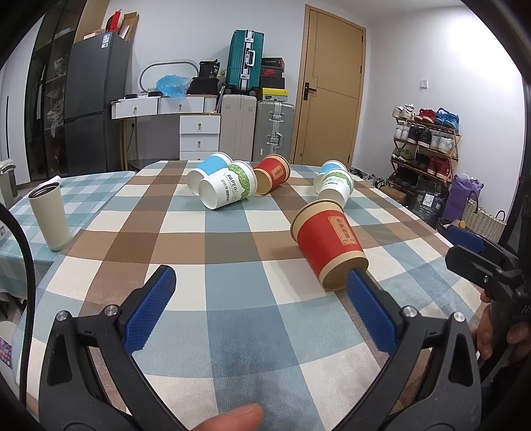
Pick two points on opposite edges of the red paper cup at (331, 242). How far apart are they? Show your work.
Actual size ≈ 6.1 cm
Edges: (305, 258), (353, 229)
Size in the image = √((353 − 305)² + (258 − 229)²) = 56 px
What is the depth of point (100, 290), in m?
0.15
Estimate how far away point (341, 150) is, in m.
2.60
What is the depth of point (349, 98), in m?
2.29
